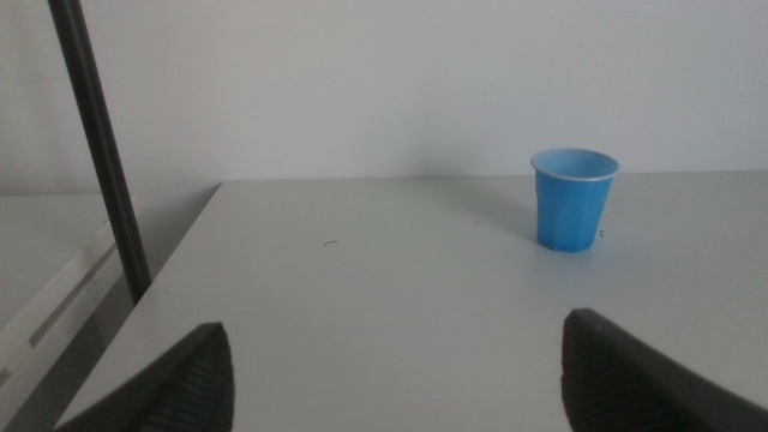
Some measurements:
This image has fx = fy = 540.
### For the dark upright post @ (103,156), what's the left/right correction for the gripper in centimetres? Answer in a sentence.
Centering the tool tip on the dark upright post @ (103,156) calls for a sideways translation of 21.9 centimetres to the left.

